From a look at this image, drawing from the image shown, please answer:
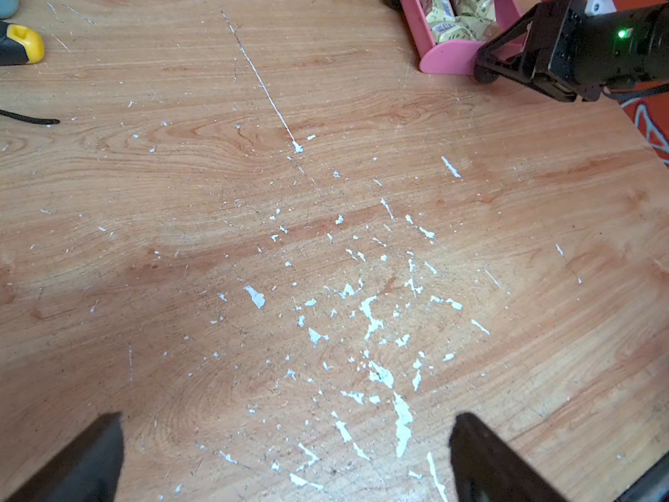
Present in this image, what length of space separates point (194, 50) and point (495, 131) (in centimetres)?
35.5

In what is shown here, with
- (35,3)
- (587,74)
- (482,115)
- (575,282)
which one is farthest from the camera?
(482,115)

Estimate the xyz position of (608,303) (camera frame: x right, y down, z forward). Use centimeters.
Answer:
(27.3, 4.8, 41.7)

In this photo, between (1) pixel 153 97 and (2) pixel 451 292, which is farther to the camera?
(2) pixel 451 292

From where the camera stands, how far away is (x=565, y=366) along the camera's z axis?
1.193ft

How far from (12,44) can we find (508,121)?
0.515 m

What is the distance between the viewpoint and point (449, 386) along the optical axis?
1.010 feet

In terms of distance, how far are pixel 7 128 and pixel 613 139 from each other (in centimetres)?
70.5

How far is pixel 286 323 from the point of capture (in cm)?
27.0

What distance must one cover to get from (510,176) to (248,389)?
359 mm

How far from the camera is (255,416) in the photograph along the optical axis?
240 millimetres

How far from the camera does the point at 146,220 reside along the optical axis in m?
0.252

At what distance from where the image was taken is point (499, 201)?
412 mm

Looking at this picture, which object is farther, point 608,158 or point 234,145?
point 608,158

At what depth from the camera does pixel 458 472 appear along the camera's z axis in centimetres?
9.4

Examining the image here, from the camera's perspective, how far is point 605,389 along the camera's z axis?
0.371 m

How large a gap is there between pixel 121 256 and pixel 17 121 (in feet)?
0.431

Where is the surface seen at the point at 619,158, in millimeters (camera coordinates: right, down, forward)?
(373, -118, 537)

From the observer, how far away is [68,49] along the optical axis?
0.272 m

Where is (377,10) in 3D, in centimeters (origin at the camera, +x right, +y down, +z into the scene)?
(5.3, -29.2, 46.1)

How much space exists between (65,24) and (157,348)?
0.934ft

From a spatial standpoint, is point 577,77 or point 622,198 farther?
point 622,198

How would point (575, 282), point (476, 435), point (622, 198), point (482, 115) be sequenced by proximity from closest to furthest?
1. point (476, 435)
2. point (575, 282)
3. point (482, 115)
4. point (622, 198)
